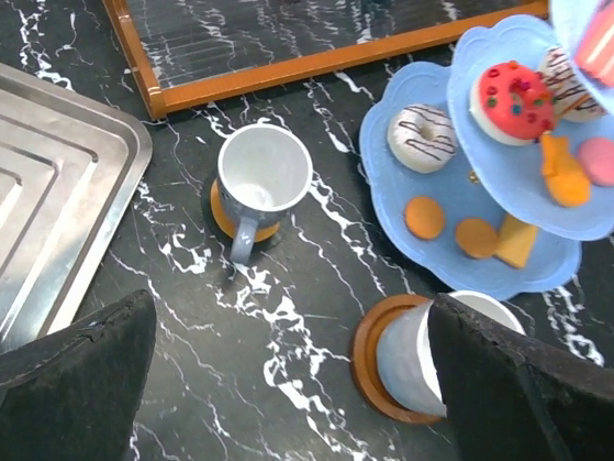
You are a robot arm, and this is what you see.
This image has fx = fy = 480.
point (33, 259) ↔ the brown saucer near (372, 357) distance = 286mm.
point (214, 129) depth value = 445mm.
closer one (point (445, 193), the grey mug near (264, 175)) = The grey mug near (264, 175).
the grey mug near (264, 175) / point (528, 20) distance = 275mm.
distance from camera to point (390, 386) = 371mm.
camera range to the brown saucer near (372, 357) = 399mm.
